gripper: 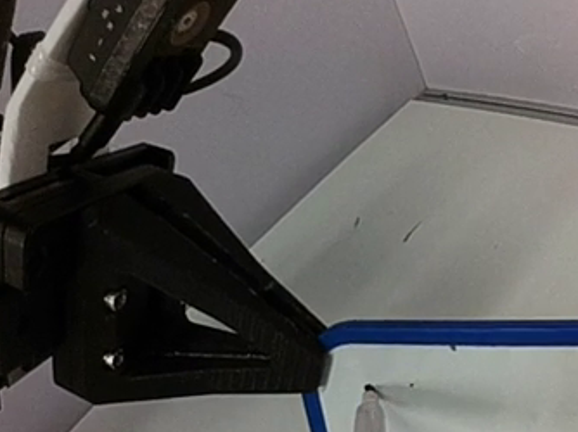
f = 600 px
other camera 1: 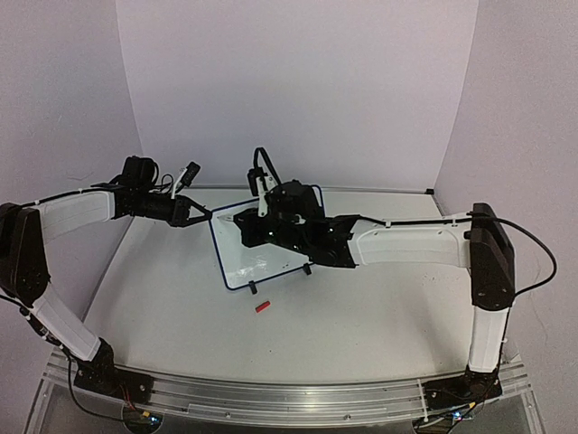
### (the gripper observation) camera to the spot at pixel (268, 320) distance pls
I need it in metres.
0.167

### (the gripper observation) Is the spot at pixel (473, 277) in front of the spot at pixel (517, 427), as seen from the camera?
No

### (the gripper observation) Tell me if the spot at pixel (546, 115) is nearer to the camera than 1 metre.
Yes

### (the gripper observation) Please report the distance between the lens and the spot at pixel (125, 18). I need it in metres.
0.150

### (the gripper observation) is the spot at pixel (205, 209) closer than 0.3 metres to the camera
Yes

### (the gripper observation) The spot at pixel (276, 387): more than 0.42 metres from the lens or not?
No

